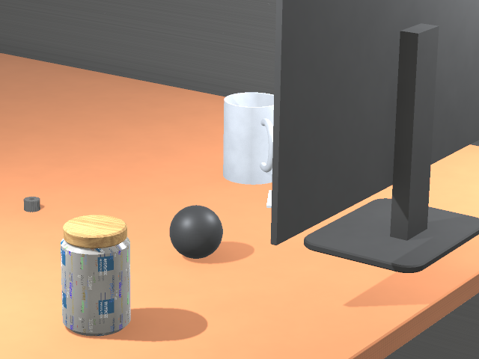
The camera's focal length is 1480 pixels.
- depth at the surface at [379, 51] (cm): 179
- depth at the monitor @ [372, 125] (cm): 181
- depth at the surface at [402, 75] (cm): 184
